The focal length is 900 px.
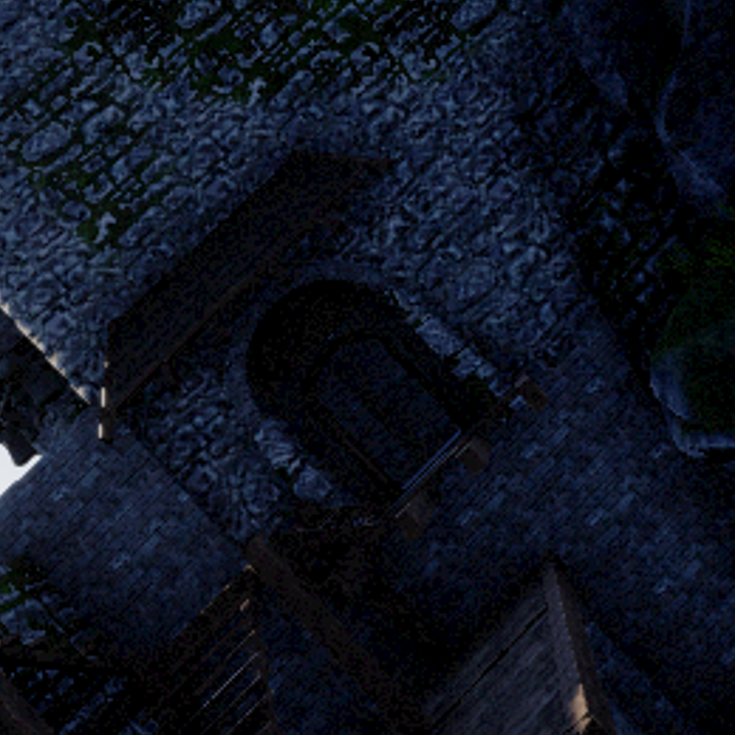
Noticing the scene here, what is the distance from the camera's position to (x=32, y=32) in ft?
54.3

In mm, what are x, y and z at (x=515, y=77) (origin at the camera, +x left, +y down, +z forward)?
(-2630, -5138, 15231)

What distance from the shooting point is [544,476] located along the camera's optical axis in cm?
1520

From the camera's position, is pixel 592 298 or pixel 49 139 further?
pixel 49 139

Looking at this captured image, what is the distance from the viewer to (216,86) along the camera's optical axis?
52.7 ft

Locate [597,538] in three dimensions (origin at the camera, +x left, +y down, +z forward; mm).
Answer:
(-3838, 2720, 15087)

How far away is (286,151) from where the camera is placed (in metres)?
15.9

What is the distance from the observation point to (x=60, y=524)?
16435 mm

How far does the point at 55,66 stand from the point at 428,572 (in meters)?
11.0

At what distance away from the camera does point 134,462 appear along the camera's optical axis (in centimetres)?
1624

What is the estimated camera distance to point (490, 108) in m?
15.3

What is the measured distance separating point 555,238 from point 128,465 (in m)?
8.07

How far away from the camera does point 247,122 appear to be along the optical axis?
16.0 m

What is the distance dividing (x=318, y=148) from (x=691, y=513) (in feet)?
29.0

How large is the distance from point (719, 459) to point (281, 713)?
8464 millimetres

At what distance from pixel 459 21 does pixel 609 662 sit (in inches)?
427

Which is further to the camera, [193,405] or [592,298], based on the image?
[193,405]

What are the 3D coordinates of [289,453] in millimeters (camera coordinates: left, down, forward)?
(1173, 1302, 15751)

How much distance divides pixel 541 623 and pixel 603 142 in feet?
24.4

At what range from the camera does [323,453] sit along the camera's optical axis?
54.7 ft
